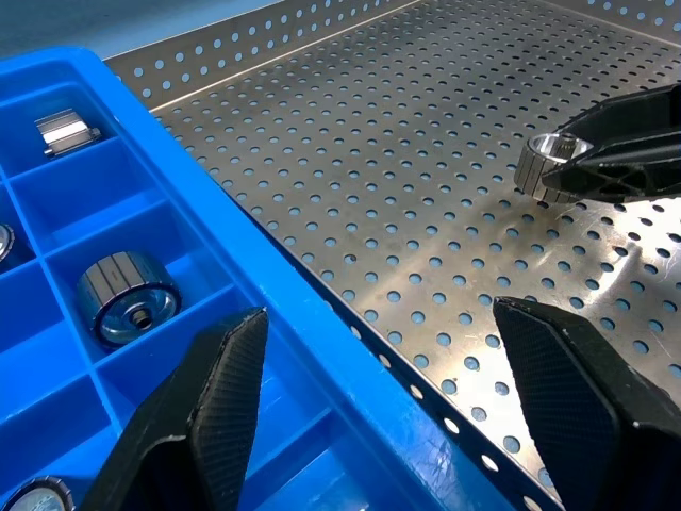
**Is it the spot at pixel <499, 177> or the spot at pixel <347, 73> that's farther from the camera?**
The spot at pixel <347, 73>.

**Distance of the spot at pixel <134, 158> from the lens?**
7.7 inches.

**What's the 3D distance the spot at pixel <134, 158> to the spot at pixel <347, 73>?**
7.5 inches.

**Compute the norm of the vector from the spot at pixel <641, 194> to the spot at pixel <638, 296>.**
2.4 inches.

